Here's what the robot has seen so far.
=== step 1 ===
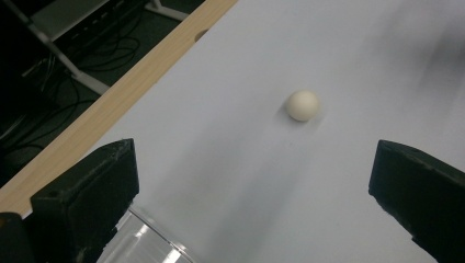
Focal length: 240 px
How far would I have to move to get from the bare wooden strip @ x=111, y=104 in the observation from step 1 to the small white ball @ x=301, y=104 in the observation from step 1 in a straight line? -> Roughly 330 mm in a straight line.
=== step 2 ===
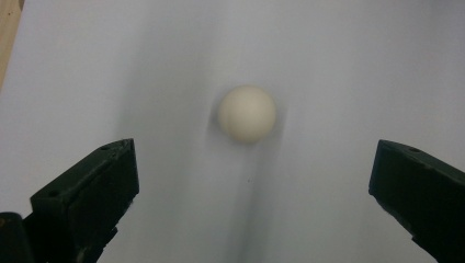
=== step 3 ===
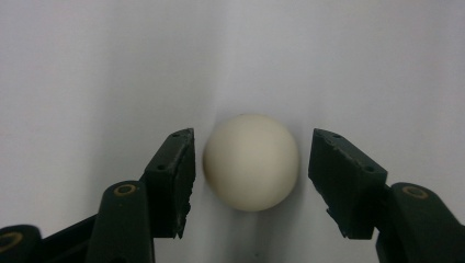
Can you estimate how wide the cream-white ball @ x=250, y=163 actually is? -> About 39 mm, judging by the image.
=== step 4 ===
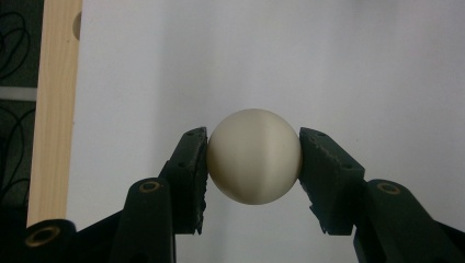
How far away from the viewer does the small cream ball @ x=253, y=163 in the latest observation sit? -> Around 79 mm.
